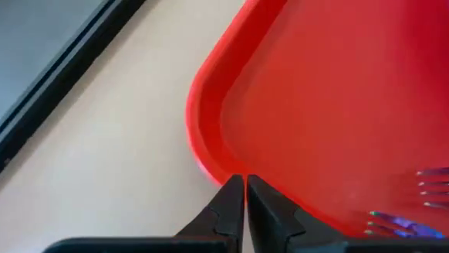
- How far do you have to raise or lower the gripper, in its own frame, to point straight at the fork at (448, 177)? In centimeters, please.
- Shift 2.1cm down.
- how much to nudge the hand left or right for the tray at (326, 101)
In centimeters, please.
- Approximately 7.0cm to the right.
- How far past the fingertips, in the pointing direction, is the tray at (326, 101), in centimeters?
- 9.4cm more.
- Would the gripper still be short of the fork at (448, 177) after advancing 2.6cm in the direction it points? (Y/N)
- Y.
